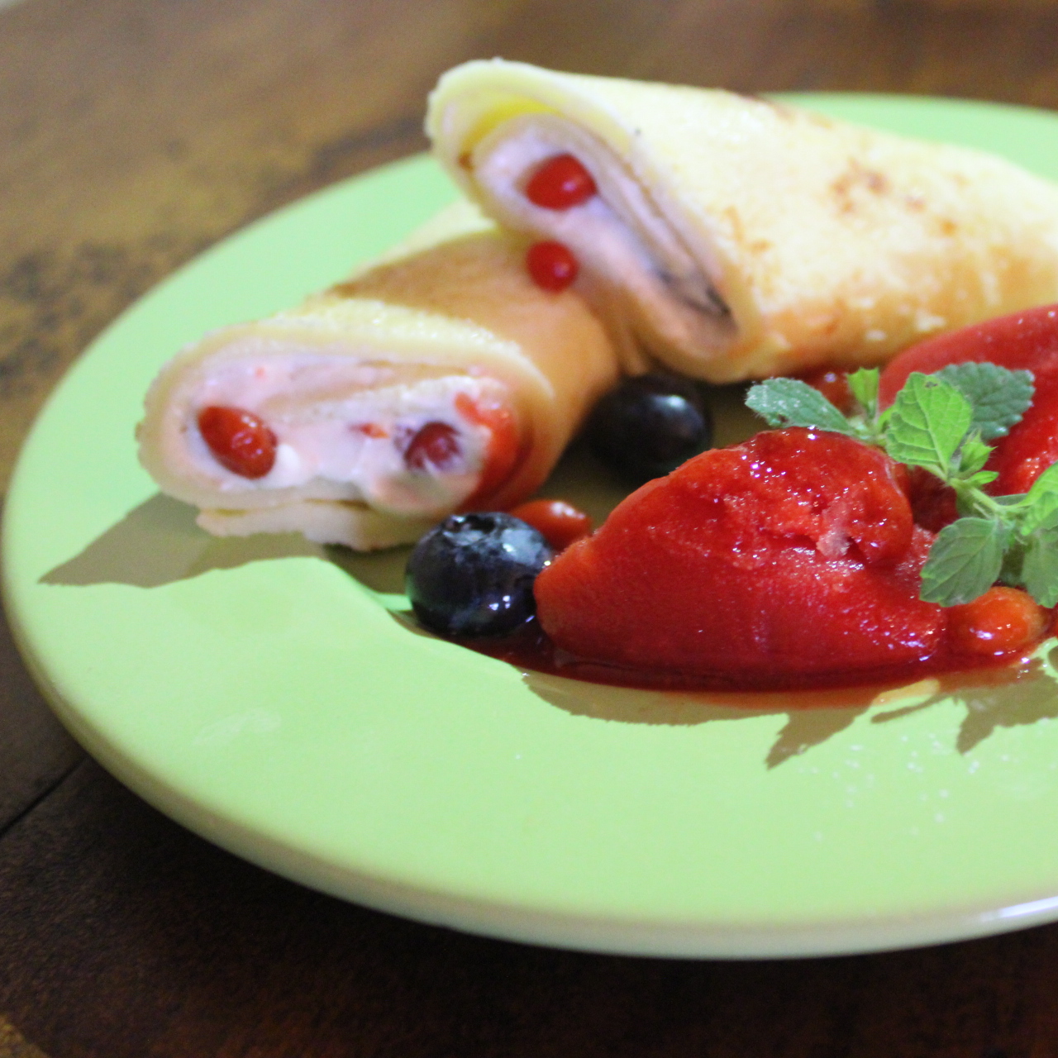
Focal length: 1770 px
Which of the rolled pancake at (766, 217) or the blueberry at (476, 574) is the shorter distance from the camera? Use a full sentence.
Between the blueberry at (476, 574) and the rolled pancake at (766, 217), the nearer to the camera turns out to be the blueberry.
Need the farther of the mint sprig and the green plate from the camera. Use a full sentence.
As for the mint sprig and the green plate, the farther away is the mint sprig.
